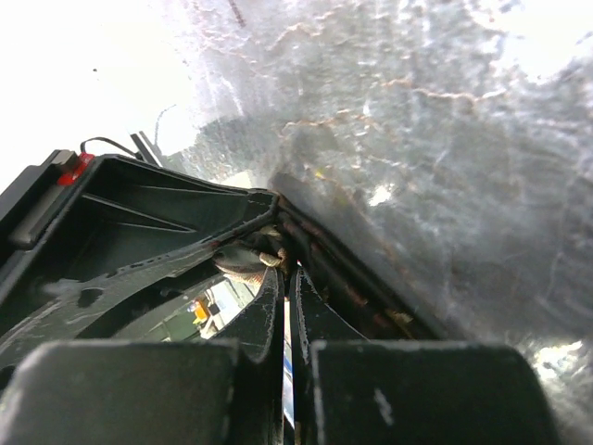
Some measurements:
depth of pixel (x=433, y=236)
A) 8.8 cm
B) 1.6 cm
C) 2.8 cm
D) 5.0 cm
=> A
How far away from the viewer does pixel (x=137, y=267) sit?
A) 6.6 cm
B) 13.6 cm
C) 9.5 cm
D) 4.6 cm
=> B
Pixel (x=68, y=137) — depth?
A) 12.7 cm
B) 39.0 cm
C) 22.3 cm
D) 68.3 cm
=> D
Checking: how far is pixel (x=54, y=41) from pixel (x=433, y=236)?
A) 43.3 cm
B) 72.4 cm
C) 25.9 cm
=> B
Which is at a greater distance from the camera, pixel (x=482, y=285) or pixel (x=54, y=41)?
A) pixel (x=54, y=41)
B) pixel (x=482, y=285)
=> A
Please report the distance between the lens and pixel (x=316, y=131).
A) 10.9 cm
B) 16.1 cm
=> A
